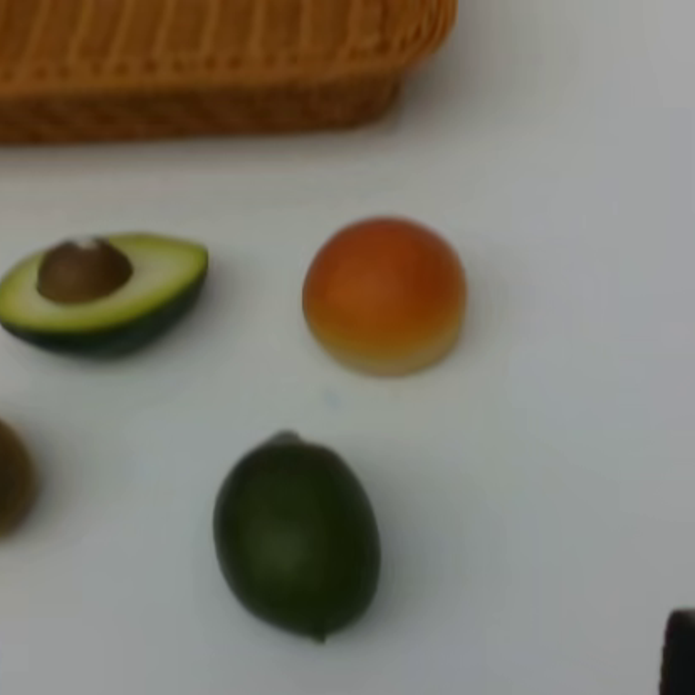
1. The arm nudges the green fruit at column 294, row 519 directly toward the halved avocado at column 141, row 277. In which image direction does the green fruit at column 294, row 519 move, right or left?
left
2. If a sideways scanning beam hits the halved avocado at column 141, row 277 after the green fruit at column 294, row 519, is it travelling toward the right or left?
left
